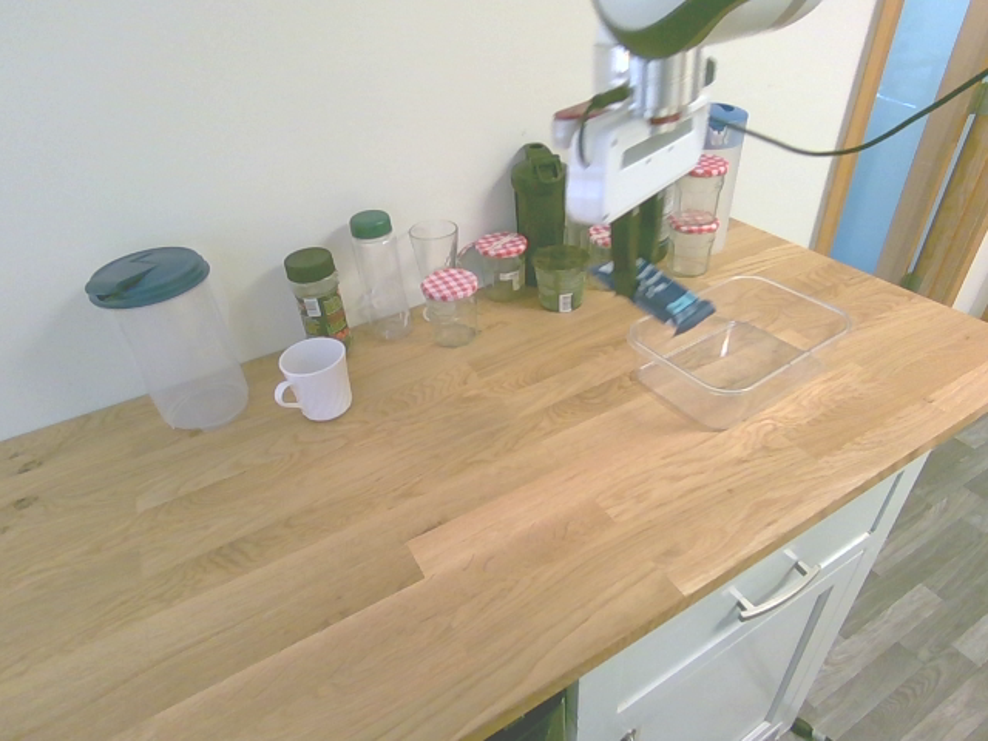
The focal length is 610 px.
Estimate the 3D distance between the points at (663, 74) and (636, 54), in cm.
9.6
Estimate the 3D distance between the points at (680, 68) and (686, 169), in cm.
13.1
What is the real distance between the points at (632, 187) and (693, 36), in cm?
16.3
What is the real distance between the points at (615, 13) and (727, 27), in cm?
7.1
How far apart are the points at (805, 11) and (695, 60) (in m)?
0.084
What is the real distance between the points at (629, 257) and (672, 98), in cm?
14.0
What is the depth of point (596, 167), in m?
0.469
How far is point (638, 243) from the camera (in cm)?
56.8
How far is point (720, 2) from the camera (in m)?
0.332
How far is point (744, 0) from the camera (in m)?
0.340
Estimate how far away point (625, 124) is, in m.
0.476
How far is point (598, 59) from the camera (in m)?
0.489
